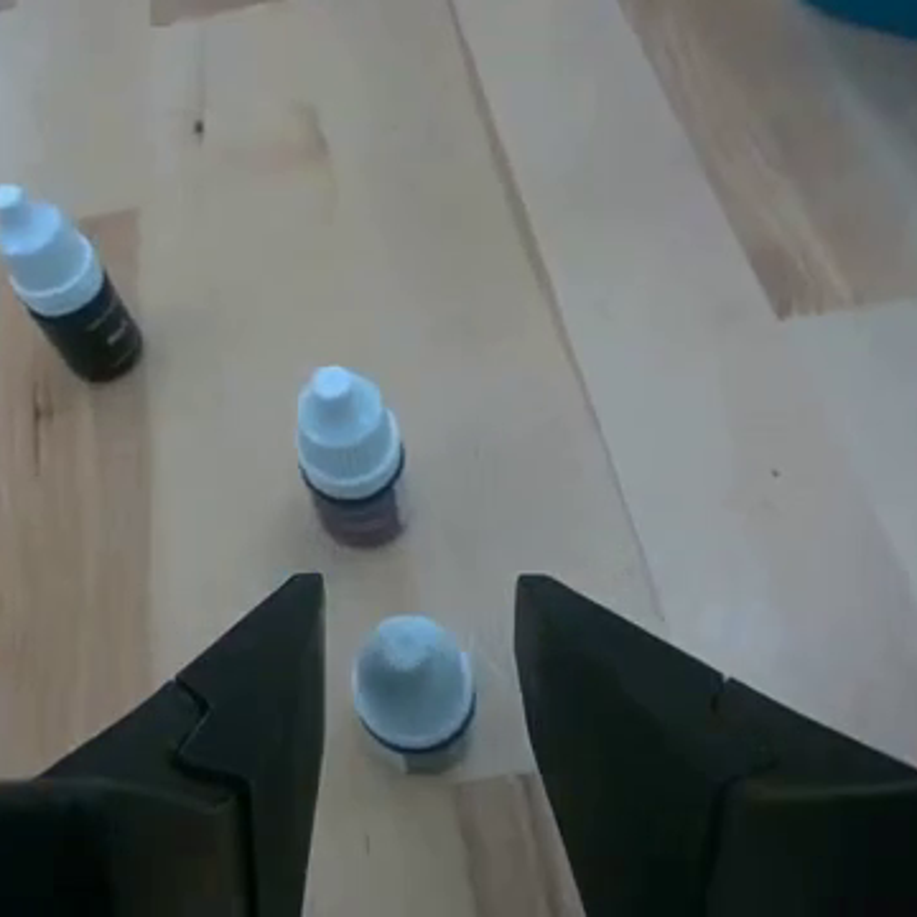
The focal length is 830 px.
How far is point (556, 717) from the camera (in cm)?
9.0
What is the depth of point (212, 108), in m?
0.231
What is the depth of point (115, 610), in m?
0.165
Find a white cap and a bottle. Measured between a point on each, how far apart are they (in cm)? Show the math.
White cap: at (347, 421), depth ≈ 12.8 cm
Bottle: at (70, 296), depth ≈ 16.7 cm
Difference across the image ≈ 6.2 cm
Depth difference = 16.7 - 12.8 = 3.9 cm
Total distance = sqrt(difference across the image^2 + depth difference^2) = sqrt(6.2^2 + 3.9^2) = 7.3 cm
